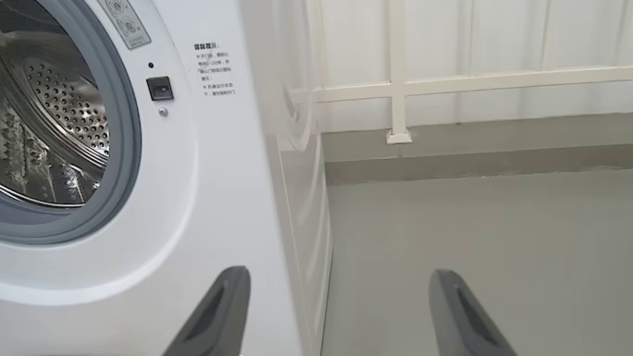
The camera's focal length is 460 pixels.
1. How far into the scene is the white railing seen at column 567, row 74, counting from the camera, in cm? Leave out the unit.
114.6
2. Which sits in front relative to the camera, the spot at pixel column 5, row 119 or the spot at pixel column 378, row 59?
spot at pixel column 5, row 119
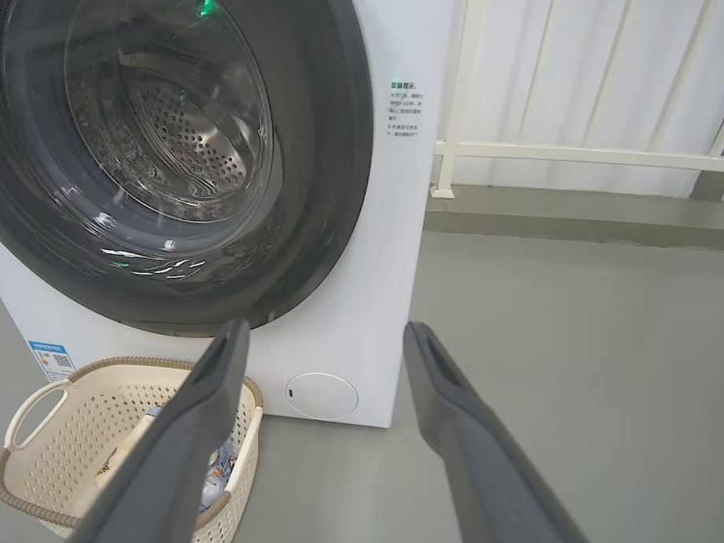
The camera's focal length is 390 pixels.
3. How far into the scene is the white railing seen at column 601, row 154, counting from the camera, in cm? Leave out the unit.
116.6
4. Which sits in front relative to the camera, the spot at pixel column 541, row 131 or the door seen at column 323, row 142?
door seen at column 323, row 142
